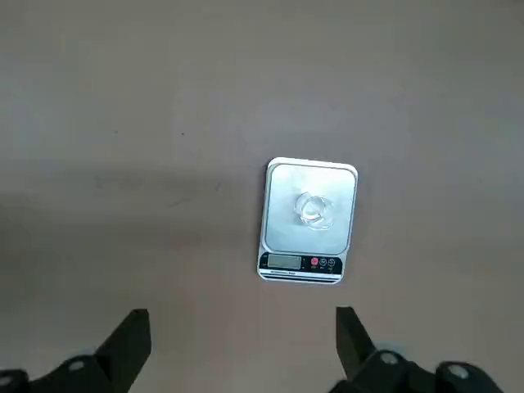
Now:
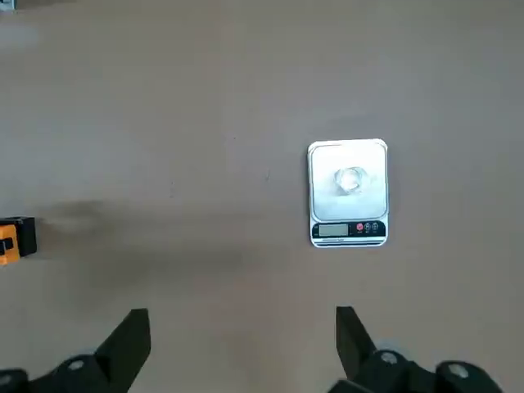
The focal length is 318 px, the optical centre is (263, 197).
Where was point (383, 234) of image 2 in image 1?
[339, 272]
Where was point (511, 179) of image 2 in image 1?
[476, 230]
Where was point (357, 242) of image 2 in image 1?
[308, 278]
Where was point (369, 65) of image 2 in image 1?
[353, 79]
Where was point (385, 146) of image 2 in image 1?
[356, 176]
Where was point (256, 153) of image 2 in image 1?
[206, 159]
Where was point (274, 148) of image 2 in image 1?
[229, 156]
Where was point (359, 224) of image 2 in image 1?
[314, 259]
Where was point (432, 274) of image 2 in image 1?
[382, 320]
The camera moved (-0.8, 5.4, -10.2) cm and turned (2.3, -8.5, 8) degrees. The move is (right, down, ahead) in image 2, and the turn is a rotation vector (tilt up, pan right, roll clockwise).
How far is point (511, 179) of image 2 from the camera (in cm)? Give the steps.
In image 1: (476, 230)
Lens distortion: small
Without the rotation = (476, 230) rotated by (-2.3, 8.5, -8) degrees = (557, 210)
Shift in x = 557 - 511 = 46 px
Pixels from centre = 557 - 263 = 294 px
Depth = (focal length · move right - pixels from centre · move ahead) / shift = (318 · (-0.8) - 294 · (-10.2)) / 46 = (-254.4 - (-2998.8)) / 46 = 2744.4 / 46 = 59.7 cm
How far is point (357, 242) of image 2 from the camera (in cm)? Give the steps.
In image 1: (308, 278)
Lens distortion: small
Without the rotation = (308, 278) rotated by (-2.3, 8.5, -8) degrees = (371, 284)
Shift in y = 284 - 242 = 42 px
Pixels from centre = 284 - 197 = 87 px
Depth = (focal length · move down - pixels from centre · move ahead) / shift = (318 · 5.4 - 87 · (-10.2)) / 42 = (1717.2 - (-887.4)) / 42 = 2604.6 / 42 = 62.0 cm
